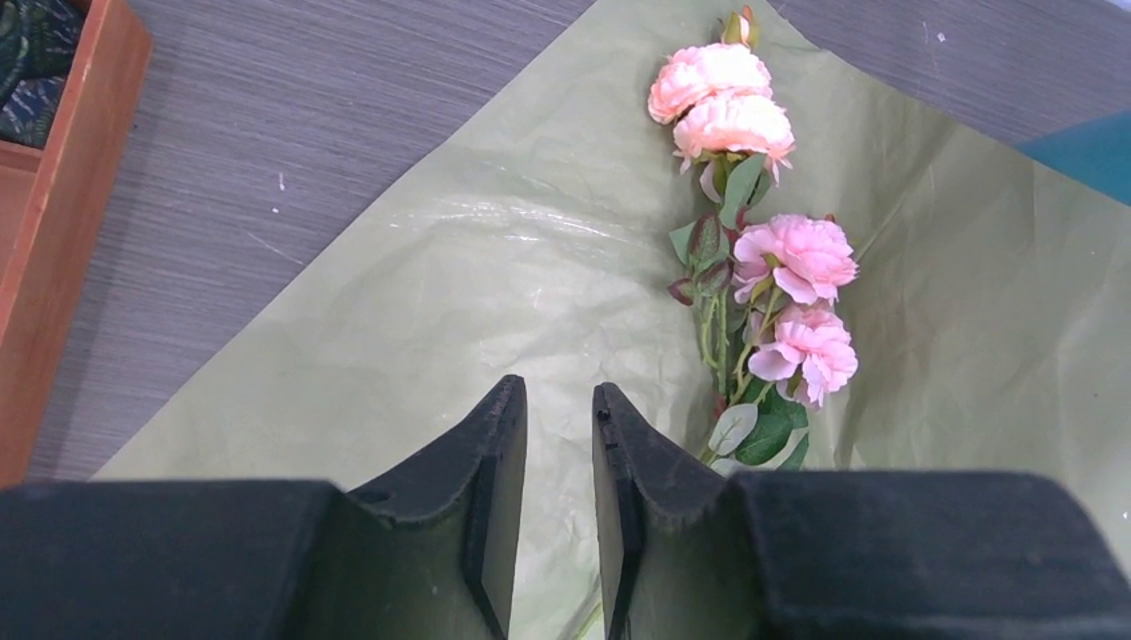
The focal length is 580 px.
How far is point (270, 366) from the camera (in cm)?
32.0
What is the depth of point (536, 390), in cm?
36.1
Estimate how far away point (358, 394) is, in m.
0.331
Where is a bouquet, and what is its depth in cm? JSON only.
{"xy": [771, 266], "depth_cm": 35.4}
